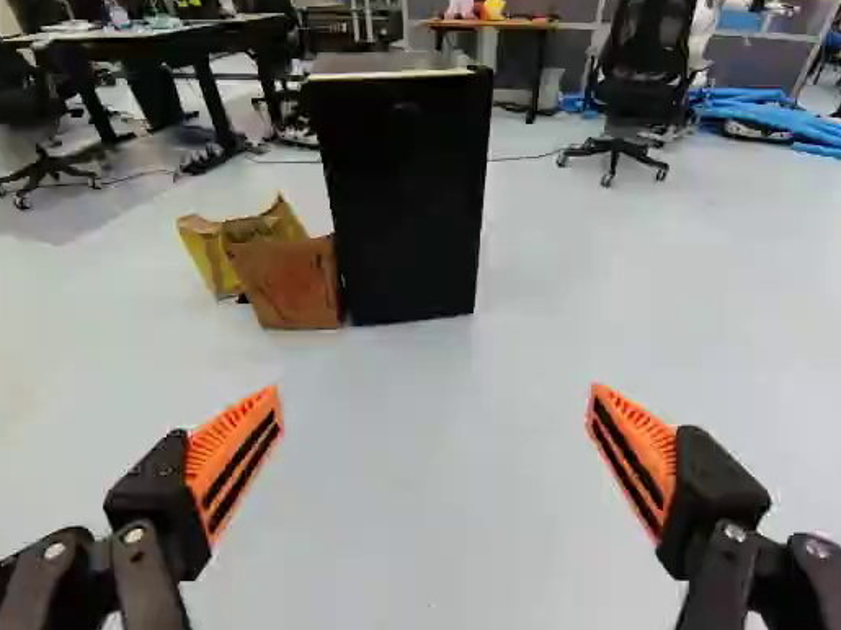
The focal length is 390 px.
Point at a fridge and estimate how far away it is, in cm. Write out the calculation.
Pixel: (407, 206)
Endpoints: (397, 72), (410, 321)
Size in pixels = √((410 − 397)² + (321 − 72)²) = 249 px
Physical size ≈ 75.5 cm
Distance from the camera = focal length × physical size / size in pixels = 390 × 75.5 / 249 = 118.3 cm
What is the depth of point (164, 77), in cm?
314.2
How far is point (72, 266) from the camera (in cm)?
167.5
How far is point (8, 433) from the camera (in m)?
1.041
